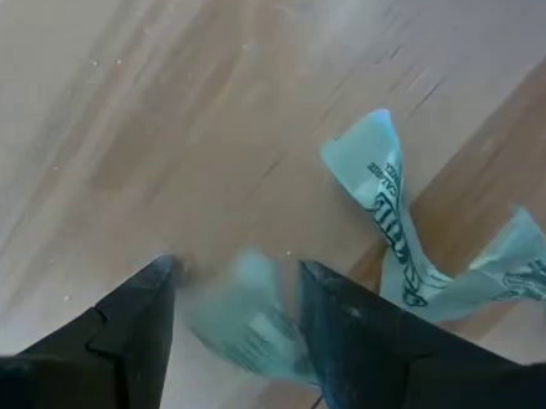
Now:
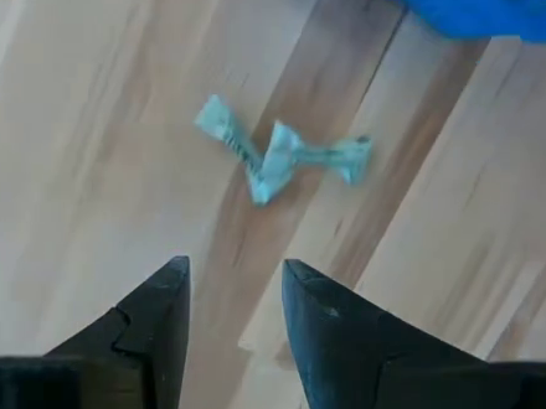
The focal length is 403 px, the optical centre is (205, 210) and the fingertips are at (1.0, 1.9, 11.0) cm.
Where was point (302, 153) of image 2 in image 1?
[539, 281]
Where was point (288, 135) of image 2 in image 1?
[531, 244]
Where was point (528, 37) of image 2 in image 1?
out of view
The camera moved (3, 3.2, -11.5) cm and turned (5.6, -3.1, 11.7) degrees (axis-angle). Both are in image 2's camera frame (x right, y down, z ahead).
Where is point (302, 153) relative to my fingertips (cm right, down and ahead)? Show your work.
Same point in image 1: (539, 281)
Lens distortion: small
With the camera's turn undone = (539, 281) rotated by (-5.6, 3.1, -11.7) degrees = (595, 250)
Shift in x = 595 - 302 = 293 px
Pixels from centre = 595 - 205 = 390 px
Depth = (focal length * move right - pixels from centre * move ahead) / shift = (403 * 3 - 390 * (-11.5)) / 293 = (1209 - (-4485)) / 293 = 5694 / 293 = 19.4 cm
Right of the camera = (x - centre x) * depth / focal length = (302 - 205) * 19.4 / 403 = 4.7 cm
Down from the camera = (y - centre y) * depth / focal length = (153 - 210) * 19.4 / 403 = -2.7 cm
Offset = (right, down, depth) - fingertips = (4.7, -2.7, 19.4) - (1.0, 1.9, 11.0) = (3.7, -4.6, 8.4) cm
Between the fingers? no
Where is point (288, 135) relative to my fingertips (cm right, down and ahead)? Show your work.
Same point in image 1: (531, 244)
Lens distortion: small
With the camera's turn undone = (531, 244) rotated by (-5.6, 3.1, -11.7) degrees = (575, 213)
Shift in x = 575 - 288 = 287 px
Pixels from centre = 575 - 205 = 370 px
Depth = (focal length * move right - pixels from centre * move ahead) / shift = (403 * 3 - 370 * (-11.5)) / 287 = (1209 - (-4255)) / 287 = 5464 / 287 = 19.0 cm
Right of the camera = (x - centre x) * depth / focal length = (288 - 205) * 19.0 / 403 = 3.9 cm
Down from the camera = (y - centre y) * depth / focal length = (135 - 210) * 19.0 / 403 = -3.5 cm
Offset = (right, down, depth) - fingertips = (3.9, -3.5, 19.0) - (1.0, 1.9, 11.0) = (2.9, -5.4, 8.0) cm
Between the fingers? no
